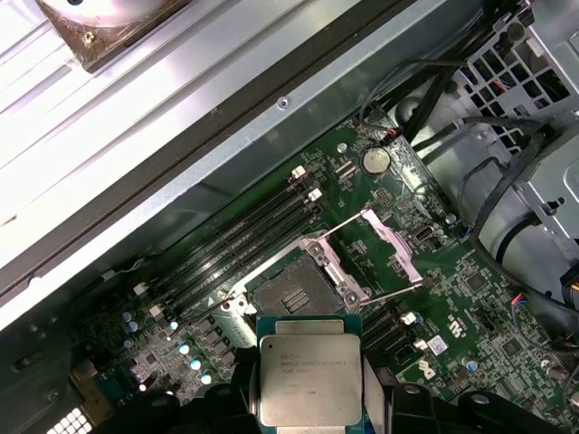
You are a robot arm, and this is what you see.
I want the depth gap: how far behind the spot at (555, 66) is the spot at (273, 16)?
0.099 m, approximately.
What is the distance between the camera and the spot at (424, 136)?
Somewhere near 0.294 m.
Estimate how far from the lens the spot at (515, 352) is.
I'd say 0.277 m.
